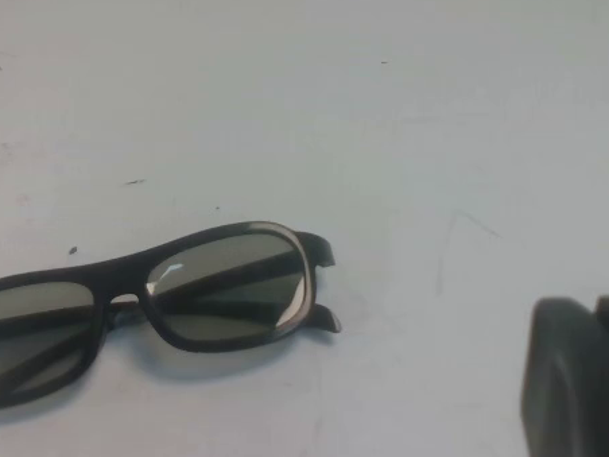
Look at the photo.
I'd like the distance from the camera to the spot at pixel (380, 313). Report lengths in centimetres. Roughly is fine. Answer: approx. 32 cm
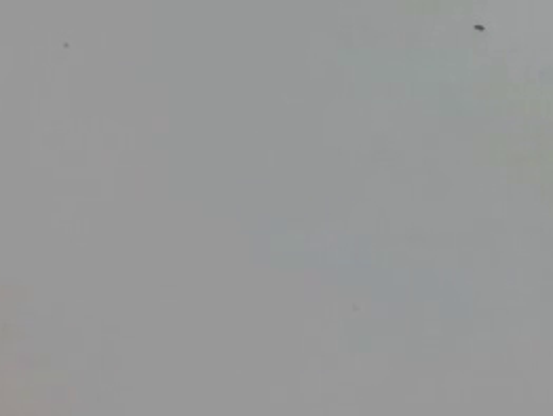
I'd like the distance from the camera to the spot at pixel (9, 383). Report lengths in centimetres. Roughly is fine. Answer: approx. 30 cm
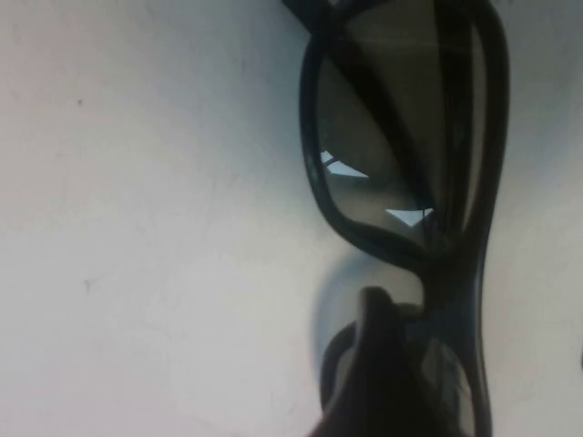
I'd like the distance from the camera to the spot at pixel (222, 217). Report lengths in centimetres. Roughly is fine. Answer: approx. 16 cm
